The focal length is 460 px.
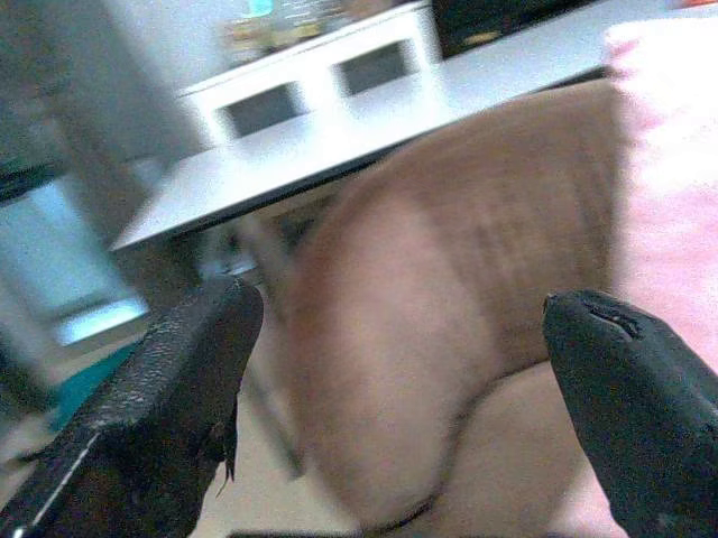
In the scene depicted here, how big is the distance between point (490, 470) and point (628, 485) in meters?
0.550

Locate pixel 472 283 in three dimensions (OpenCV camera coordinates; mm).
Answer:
(144, 20, 633)

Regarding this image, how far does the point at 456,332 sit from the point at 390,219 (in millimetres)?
177

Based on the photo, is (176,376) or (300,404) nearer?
(176,376)

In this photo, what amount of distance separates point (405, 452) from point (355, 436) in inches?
2.92

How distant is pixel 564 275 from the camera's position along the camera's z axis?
641 mm

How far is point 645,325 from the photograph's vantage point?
7.4cm

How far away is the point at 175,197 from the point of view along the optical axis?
2.924ft

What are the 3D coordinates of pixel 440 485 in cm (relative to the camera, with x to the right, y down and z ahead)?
(8.9, 27.1, 56.9)

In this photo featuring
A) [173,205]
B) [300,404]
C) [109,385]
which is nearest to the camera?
[109,385]

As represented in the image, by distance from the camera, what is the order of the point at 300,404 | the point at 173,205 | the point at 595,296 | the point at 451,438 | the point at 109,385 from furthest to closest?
1. the point at 173,205
2. the point at 451,438
3. the point at 300,404
4. the point at 595,296
5. the point at 109,385

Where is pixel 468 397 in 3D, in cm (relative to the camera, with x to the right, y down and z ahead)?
(14.1, 18.2, 64.8)

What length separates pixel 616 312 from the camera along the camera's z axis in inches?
3.07

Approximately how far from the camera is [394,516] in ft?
1.740

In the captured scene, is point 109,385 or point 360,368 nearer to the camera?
point 109,385

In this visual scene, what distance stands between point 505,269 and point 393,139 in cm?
28.4

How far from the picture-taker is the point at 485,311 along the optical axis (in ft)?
2.109

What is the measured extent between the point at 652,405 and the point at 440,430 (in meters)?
0.553

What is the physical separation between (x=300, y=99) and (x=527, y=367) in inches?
37.26

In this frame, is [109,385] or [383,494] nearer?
[109,385]

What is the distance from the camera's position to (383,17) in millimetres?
1230

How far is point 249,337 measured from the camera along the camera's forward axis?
0.300 feet

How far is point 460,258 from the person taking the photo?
629 millimetres
